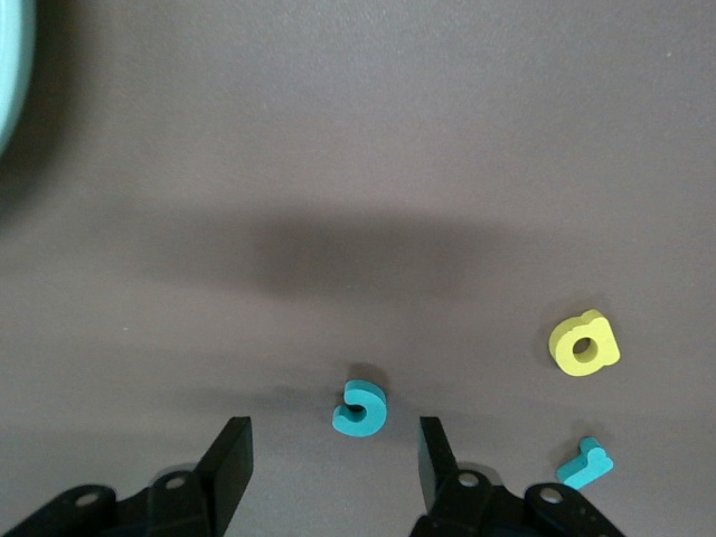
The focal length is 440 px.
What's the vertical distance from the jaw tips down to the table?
The tool tip's height over the table is 27 mm.
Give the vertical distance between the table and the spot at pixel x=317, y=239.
The spot at pixel x=317, y=239 is 0 mm above the table.
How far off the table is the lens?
The camera is 161 mm above the table.
